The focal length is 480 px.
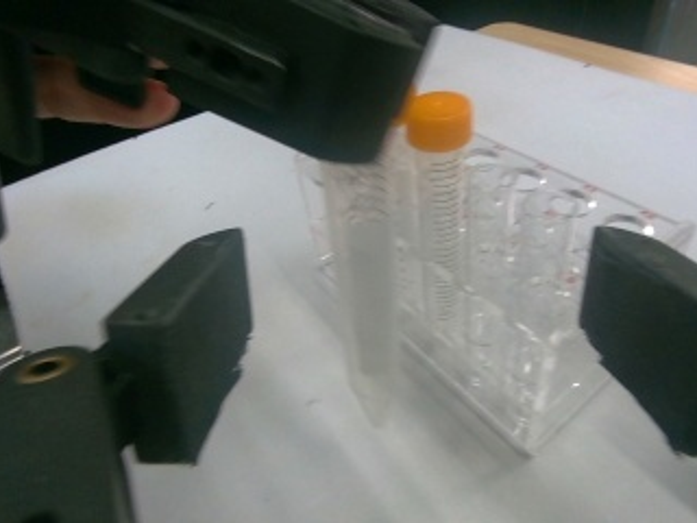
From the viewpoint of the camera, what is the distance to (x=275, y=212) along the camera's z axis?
327 millimetres

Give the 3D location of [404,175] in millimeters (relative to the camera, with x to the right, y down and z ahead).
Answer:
(20, -31, 168)

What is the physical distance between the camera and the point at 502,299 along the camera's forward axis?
154 millimetres

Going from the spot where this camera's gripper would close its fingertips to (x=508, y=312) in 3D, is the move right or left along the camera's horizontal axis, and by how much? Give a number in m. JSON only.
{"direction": "right", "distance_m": 0.034}

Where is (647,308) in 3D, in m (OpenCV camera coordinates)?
(0.053, 0.008, 0.080)

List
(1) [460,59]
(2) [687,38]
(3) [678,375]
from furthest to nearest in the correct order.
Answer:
(2) [687,38] > (1) [460,59] > (3) [678,375]

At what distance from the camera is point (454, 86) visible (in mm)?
432

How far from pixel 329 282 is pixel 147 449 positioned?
0.198 metres

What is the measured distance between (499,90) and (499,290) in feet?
1.043

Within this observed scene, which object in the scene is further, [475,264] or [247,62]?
[475,264]

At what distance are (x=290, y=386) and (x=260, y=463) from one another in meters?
0.037

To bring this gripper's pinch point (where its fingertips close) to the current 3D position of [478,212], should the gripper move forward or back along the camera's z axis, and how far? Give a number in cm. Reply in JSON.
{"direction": "forward", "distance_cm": 7.7}

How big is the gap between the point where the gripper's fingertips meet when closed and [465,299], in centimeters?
6.0

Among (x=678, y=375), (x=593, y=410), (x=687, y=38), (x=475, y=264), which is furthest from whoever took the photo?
(x=687, y=38)

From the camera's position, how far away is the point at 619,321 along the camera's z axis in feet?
0.284

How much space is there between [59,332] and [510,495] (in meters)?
0.245

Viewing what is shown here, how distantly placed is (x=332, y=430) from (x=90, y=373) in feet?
0.496

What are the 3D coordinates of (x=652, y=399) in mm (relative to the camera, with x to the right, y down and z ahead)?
(54, 25, 80)

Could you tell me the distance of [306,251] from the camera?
0.960ft

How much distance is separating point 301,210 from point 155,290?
0.825ft

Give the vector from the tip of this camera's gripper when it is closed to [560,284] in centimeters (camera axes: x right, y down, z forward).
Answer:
(5.4, 0.1, 4.2)

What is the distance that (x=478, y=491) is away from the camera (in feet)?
0.576

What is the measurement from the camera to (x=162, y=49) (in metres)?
0.080

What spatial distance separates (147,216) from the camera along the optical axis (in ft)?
1.127

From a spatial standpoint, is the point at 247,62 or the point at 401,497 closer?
the point at 247,62

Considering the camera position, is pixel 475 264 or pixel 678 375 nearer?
pixel 678 375

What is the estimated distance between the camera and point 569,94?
39.2 centimetres
